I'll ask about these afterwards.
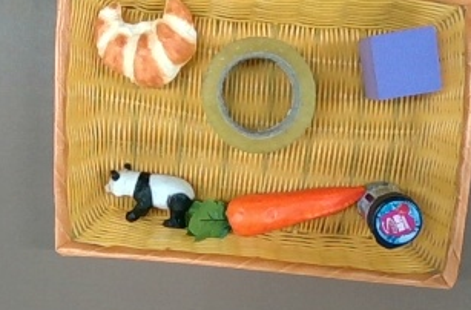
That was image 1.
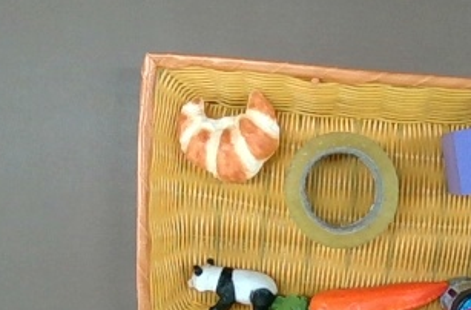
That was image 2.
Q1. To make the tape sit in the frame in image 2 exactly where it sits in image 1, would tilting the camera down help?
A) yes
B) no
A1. A

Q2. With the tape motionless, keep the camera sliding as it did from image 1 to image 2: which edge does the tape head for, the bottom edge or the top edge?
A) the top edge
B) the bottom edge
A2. B

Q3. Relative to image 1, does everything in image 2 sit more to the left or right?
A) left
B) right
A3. B

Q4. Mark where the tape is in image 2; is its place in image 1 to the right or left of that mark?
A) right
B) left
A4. B

